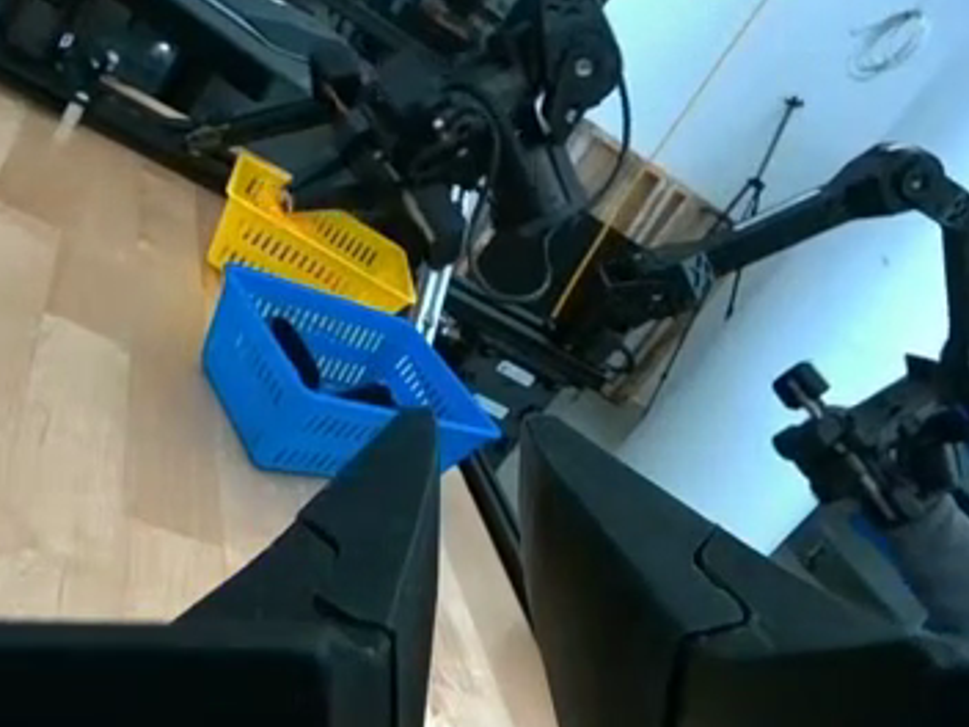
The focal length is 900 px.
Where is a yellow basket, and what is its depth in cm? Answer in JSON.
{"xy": [315, 246], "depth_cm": 62.5}
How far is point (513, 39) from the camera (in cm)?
62.6
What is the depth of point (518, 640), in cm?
44.4
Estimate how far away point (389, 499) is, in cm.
7.9
